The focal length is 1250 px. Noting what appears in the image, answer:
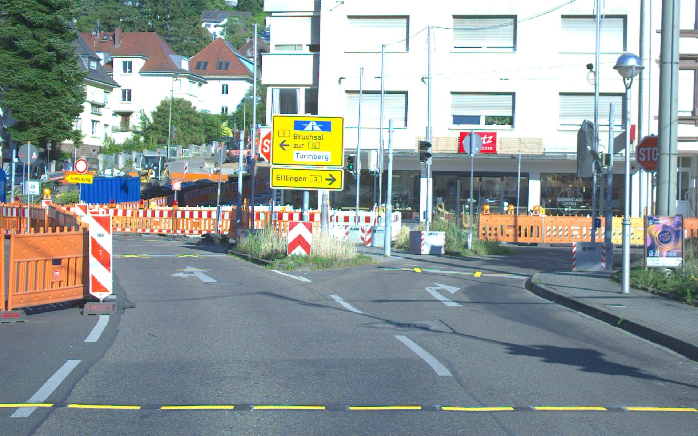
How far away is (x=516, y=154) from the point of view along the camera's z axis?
4702 cm

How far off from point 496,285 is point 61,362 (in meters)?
12.5

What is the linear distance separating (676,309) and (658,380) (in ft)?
21.5

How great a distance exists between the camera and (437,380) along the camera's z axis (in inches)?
417

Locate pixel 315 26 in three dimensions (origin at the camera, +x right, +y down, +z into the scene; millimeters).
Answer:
(-1269, -7586, 50883)

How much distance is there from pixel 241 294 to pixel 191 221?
26.7 m

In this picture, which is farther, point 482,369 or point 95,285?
point 95,285

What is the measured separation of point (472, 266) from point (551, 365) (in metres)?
16.5

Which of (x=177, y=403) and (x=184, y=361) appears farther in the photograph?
(x=184, y=361)

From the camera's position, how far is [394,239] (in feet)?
121

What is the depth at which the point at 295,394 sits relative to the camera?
31.8ft

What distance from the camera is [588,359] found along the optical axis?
39.8ft

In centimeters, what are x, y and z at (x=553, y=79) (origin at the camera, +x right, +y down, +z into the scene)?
(798, -514, 4813)

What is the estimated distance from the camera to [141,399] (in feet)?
31.2

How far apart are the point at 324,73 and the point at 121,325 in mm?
36331

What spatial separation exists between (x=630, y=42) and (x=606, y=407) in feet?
132

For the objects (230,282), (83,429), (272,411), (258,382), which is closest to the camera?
(83,429)

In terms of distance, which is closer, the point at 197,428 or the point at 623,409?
the point at 197,428

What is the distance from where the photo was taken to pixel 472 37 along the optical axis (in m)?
49.0

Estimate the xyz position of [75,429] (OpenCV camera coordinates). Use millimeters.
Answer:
(-1794, 1416, 8226)

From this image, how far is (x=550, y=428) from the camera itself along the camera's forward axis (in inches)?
329

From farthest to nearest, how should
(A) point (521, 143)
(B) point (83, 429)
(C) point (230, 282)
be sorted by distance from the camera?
(A) point (521, 143), (C) point (230, 282), (B) point (83, 429)

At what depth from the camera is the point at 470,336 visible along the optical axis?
14.0 meters
